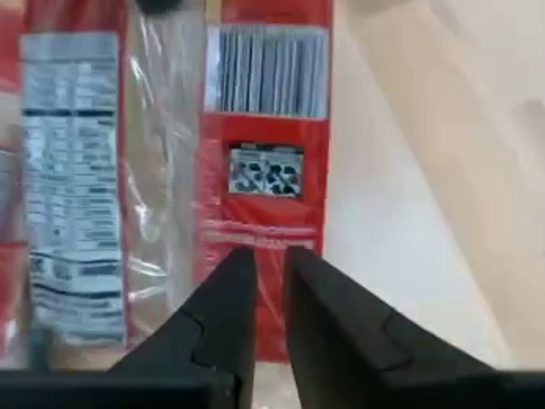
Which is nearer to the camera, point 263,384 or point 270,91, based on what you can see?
point 270,91

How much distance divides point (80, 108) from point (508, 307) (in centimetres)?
16.2

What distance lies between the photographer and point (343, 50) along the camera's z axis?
0.220 meters

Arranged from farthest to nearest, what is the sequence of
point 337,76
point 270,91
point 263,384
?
1. point 337,76
2. point 263,384
3. point 270,91

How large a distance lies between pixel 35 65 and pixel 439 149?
0.498ft

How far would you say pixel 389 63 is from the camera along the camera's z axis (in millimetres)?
217

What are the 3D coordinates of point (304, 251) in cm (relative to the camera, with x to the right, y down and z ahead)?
(0.6, 0.9, 10.3)

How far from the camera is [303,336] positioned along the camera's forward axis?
0.091 meters

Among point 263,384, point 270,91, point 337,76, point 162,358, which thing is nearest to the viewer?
point 162,358

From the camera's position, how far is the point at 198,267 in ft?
0.461

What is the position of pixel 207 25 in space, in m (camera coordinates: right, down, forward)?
(-0.018, -0.048, 0.134)

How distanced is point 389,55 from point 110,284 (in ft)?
0.491

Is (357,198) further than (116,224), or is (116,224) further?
(357,198)

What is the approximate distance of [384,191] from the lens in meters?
0.203

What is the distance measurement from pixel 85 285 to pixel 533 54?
0.647 ft

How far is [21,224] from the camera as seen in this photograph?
19.6 cm

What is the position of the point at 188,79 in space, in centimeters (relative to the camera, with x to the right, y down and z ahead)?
(-2.3, -3.4, 13.6)

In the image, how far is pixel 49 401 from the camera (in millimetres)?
33

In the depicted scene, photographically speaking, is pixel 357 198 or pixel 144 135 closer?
pixel 144 135

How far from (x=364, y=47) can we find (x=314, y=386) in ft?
0.554

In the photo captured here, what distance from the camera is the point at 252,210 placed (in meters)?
0.137

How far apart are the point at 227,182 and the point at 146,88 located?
1.37 inches

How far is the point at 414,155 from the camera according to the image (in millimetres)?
206
